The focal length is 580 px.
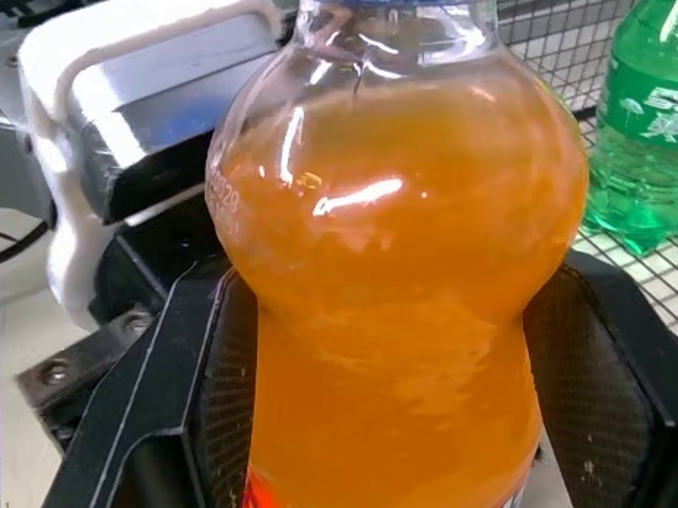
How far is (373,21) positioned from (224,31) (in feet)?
0.141

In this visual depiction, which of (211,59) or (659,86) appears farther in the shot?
(659,86)

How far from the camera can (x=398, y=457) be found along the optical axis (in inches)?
3.79

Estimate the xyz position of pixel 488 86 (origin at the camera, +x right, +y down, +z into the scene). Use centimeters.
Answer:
(1.9, -2.1, 7.2)

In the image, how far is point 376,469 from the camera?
97 mm

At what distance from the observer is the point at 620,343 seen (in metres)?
0.068

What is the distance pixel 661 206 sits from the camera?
0.873ft

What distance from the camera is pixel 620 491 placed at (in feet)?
0.216

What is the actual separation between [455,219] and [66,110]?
0.069 metres

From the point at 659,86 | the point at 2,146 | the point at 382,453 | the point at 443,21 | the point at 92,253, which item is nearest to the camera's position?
the point at 443,21

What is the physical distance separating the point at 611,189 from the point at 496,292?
0.761 feet

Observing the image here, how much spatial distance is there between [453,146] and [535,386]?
0.149 ft

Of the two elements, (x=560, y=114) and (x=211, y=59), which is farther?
(x=211, y=59)

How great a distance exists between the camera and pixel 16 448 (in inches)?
9.34

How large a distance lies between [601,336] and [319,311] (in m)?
0.035

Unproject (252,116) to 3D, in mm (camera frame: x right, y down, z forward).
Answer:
(-13, -20, 83)

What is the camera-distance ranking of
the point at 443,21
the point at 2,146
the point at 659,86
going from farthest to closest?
the point at 659,86 → the point at 2,146 → the point at 443,21

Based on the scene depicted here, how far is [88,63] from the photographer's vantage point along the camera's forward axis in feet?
0.306

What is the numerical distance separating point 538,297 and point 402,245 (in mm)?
32

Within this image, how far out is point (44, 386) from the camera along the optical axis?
0.376 feet

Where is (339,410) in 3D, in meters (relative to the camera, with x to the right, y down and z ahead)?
(0.000, 0.025, 0.093)

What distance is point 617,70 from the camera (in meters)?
0.244
